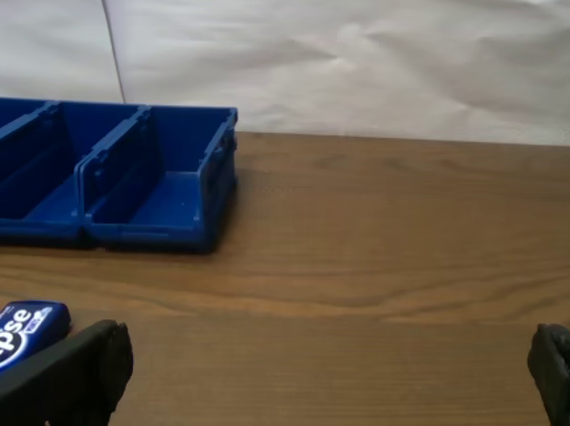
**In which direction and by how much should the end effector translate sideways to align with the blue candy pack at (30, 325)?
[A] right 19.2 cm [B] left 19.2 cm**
B

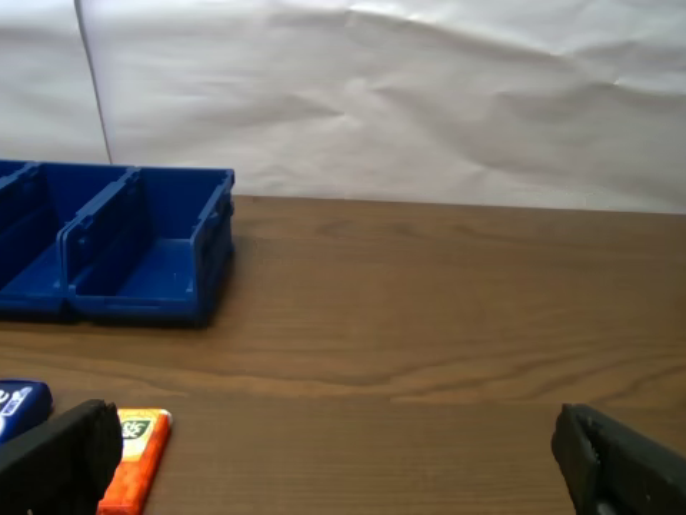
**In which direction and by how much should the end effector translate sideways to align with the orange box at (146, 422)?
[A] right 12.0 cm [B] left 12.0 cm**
B

